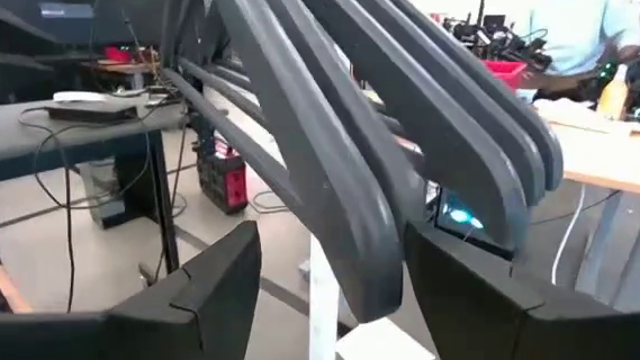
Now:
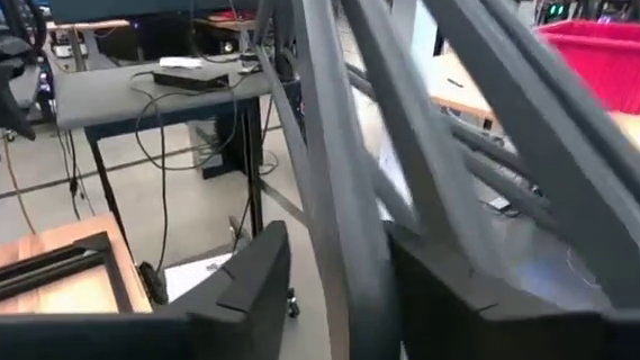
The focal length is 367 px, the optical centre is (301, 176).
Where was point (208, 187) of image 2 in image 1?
[109, 237]
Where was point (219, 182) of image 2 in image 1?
[123, 231]
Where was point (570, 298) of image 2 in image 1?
hidden
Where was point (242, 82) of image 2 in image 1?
[151, 114]
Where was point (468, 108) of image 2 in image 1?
hidden
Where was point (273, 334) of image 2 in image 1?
on the gripper
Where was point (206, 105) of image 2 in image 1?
[114, 137]
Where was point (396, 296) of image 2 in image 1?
on the gripper
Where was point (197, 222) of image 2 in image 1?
[100, 276]
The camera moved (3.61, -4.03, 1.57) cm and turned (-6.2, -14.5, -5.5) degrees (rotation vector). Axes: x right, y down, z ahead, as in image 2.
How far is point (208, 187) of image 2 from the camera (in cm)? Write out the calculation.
Same point in image 1: (109, 237)
Lens distortion: small
With the camera's turn undone = (109, 237) rotated by (6.2, 14.5, 5.5) degrees = (214, 180)
Parallax in y = 180 − 187 = -7 px, too small to triangulate
Depth by eye ≈ 248.9 cm
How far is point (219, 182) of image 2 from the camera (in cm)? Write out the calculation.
Same point in image 1: (123, 231)
Lens distortion: small
With the camera's turn undone = (123, 231) rotated by (6.2, 14.5, 5.5) degrees = (226, 176)
Parallax in x = 226 − 219 = 7 px, too small to triangulate
Depth by eye ≈ 254.8 cm
